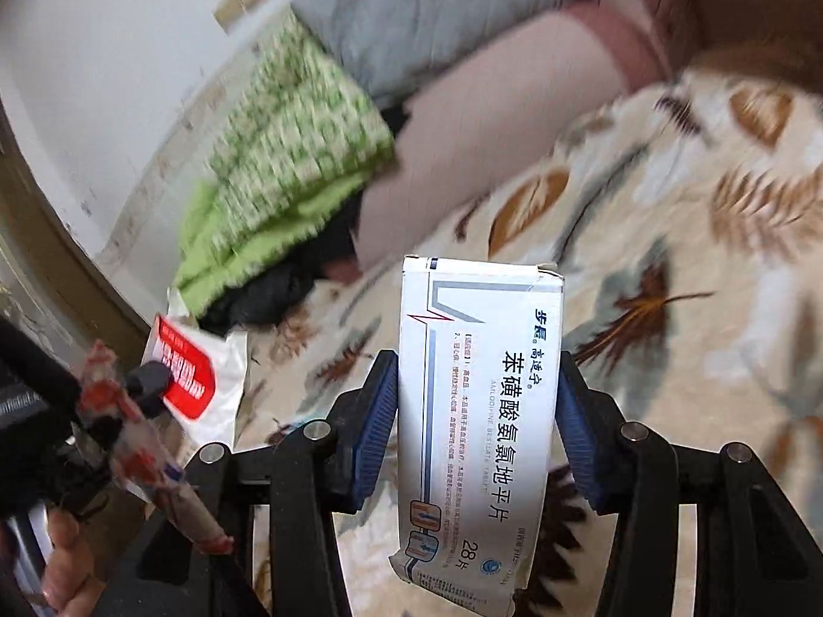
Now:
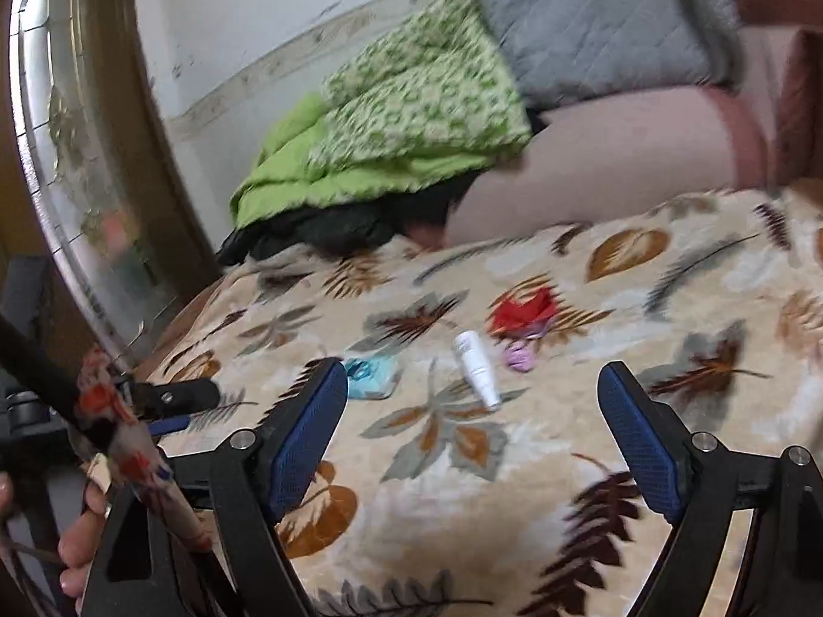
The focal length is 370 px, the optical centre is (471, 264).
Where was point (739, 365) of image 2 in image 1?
[672, 293]
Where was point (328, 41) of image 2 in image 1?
[199, 125]
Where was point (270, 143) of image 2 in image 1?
[183, 242]
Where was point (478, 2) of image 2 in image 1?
[307, 28]
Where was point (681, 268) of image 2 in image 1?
[585, 202]
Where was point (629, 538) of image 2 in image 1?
[577, 546]
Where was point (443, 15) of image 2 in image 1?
[284, 54]
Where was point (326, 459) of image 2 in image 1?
hidden
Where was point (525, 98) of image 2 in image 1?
[380, 99]
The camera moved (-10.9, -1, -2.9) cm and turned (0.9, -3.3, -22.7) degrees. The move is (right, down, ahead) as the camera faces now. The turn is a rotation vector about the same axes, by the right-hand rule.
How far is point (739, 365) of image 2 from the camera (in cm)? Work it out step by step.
In image 1: (672, 293)
Lens distortion: too large to triangulate
Estimated depth: about 28.2 cm
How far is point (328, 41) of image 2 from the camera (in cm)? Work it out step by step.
In image 1: (199, 125)
Lens distortion: too large to triangulate
Estimated depth: about 83.2 cm
